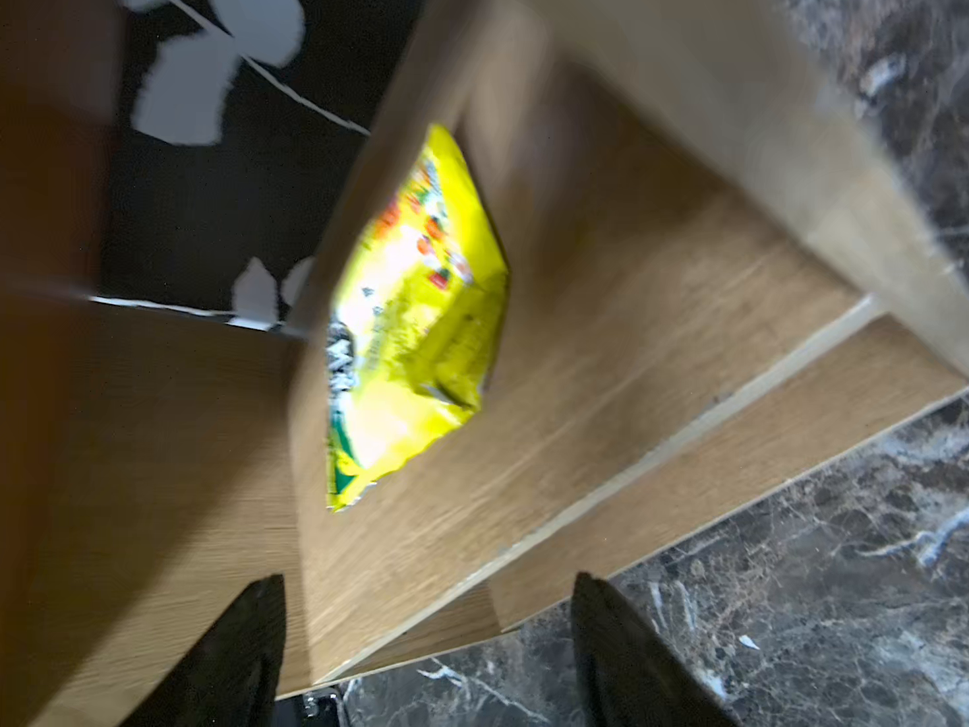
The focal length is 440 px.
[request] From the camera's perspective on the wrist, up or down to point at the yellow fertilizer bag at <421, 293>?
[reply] Up.
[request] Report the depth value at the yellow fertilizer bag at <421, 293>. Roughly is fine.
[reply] About 18 cm.
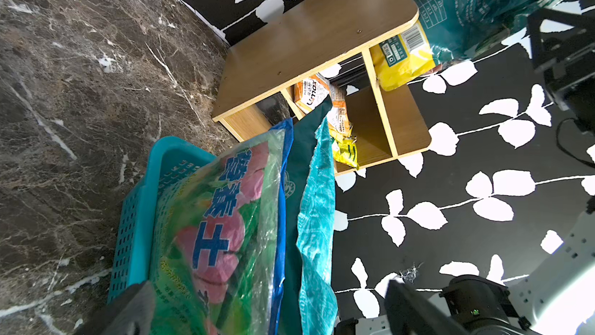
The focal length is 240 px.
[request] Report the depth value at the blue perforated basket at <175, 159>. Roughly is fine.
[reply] About 27 cm.
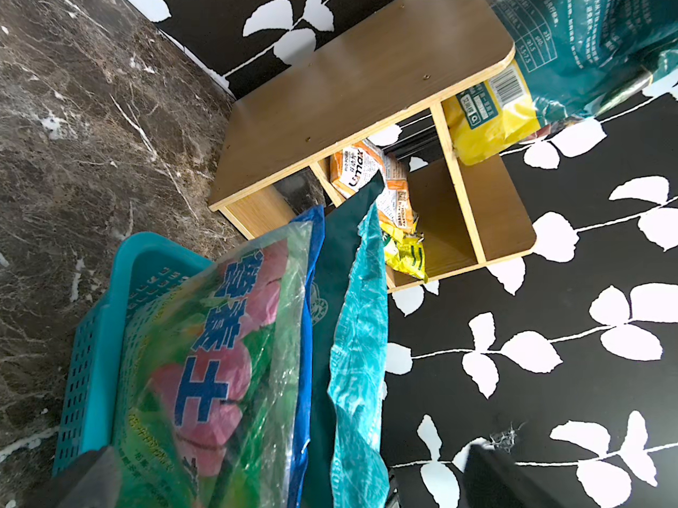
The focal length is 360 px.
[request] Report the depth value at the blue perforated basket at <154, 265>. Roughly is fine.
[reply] About 27 cm.
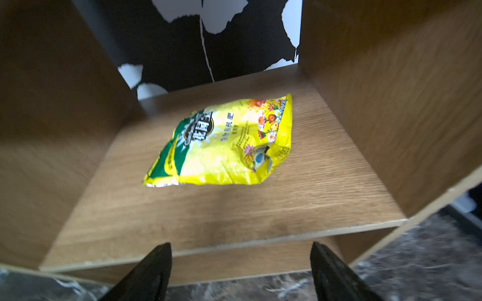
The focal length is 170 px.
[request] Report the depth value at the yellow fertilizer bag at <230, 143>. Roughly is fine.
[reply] About 16 cm.
